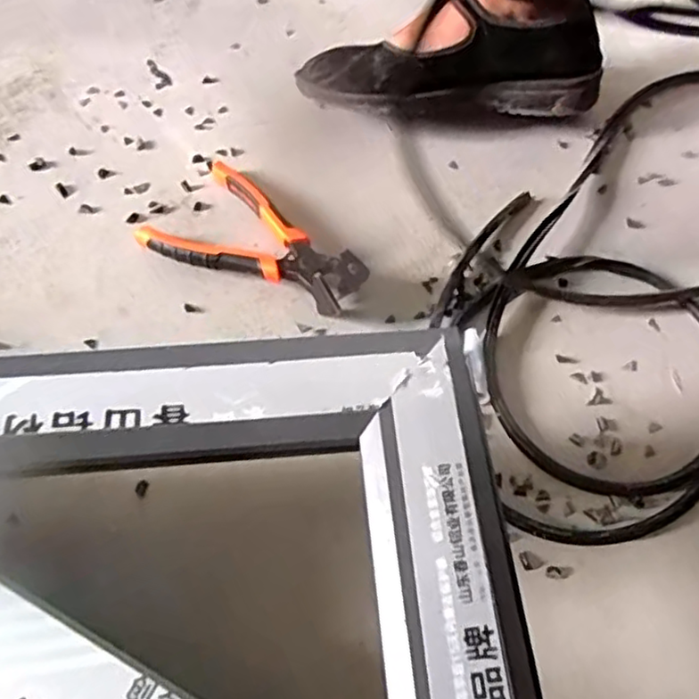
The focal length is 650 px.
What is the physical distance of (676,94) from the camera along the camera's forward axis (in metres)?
0.598

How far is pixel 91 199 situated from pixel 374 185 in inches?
8.91

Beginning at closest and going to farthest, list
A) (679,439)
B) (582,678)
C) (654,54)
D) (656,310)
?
1. (582,678)
2. (679,439)
3. (656,310)
4. (654,54)

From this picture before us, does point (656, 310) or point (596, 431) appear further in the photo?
point (656, 310)

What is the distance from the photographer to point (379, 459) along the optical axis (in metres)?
0.253

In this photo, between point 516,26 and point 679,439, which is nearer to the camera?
point 679,439

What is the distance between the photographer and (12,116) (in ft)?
1.839

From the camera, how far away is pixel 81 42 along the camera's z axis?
60.3 cm

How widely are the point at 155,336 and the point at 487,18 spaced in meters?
0.350

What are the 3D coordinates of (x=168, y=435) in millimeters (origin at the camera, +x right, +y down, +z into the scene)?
(-71, 34, 254)

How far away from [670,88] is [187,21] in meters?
0.462

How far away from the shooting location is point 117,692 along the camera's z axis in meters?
0.276

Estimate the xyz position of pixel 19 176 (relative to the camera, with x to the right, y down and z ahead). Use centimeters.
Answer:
(-26.5, -13.8, 52.2)

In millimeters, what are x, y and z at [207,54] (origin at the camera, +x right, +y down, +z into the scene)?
(-132, -274, 607)

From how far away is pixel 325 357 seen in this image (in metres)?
0.270

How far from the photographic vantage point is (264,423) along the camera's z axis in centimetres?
25.7

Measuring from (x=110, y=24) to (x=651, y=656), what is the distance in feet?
2.214

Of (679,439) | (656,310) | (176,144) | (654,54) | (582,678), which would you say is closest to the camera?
(582,678)

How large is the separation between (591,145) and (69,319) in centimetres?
44.2

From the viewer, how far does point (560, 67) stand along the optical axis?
1.719 ft

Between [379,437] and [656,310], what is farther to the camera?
[656,310]

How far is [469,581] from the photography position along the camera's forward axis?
0.749 ft

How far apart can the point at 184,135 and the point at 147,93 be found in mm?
66
